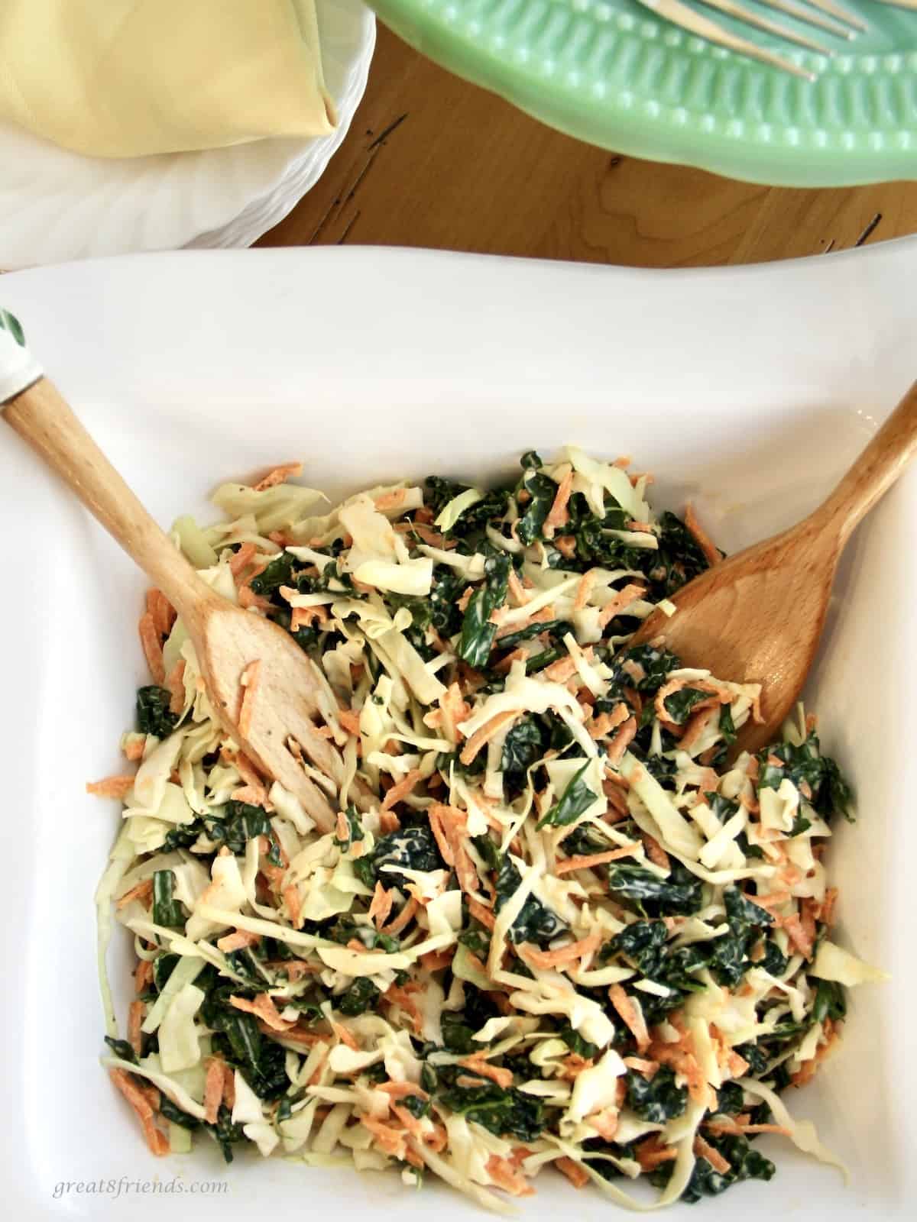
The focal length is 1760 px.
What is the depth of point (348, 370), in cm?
65.1
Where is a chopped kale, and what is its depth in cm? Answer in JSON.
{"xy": [715, 1178], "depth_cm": 62.9}
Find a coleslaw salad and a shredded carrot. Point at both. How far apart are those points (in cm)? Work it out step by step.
Coleslaw salad: pixel (474, 855), depth ≈ 64.8 cm
Shredded carrot: pixel (140, 1111), depth ≈ 63.0 cm
Difference across the image ≈ 14.9 cm
Depth difference = 64.8 - 63.0 = 1.8 cm
Total distance = √(difference across the image² + depth difference²) = √(14.9² + 1.8²) = 15.0 cm
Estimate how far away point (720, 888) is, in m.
0.650
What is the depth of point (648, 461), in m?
0.694
